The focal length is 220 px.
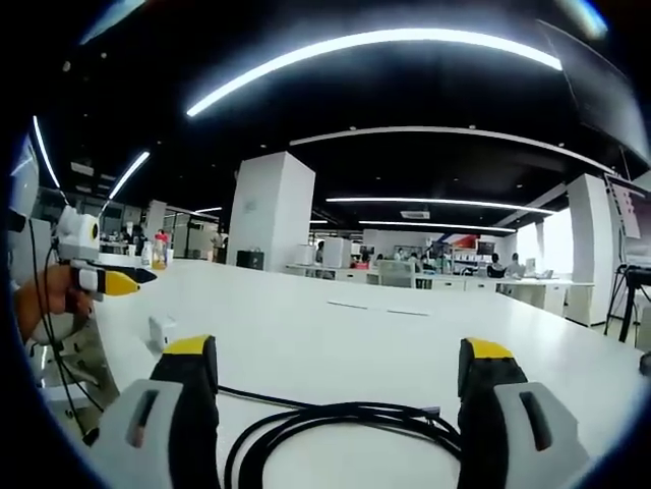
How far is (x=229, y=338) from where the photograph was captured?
274 mm

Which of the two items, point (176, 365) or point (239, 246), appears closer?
point (176, 365)

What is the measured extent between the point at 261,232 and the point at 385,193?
308.5 centimetres

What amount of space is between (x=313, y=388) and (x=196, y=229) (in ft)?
20.95

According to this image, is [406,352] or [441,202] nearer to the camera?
[406,352]

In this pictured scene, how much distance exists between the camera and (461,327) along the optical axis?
395 mm

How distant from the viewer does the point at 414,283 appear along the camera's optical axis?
2.07 metres

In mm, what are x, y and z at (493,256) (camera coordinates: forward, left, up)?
(3947, -3551, -176)

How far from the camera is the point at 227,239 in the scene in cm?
365.4

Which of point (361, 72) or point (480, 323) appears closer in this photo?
point (480, 323)

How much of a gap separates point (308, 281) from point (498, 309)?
36.16 inches

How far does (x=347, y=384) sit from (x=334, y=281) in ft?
3.39

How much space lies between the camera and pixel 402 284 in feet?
7.12

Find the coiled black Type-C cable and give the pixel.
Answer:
(333, 419)

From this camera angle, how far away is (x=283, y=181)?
129.09 inches

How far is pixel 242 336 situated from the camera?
0.29 metres

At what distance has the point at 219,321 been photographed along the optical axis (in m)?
0.34

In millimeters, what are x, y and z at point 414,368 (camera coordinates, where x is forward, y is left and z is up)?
(232, -99, -153)
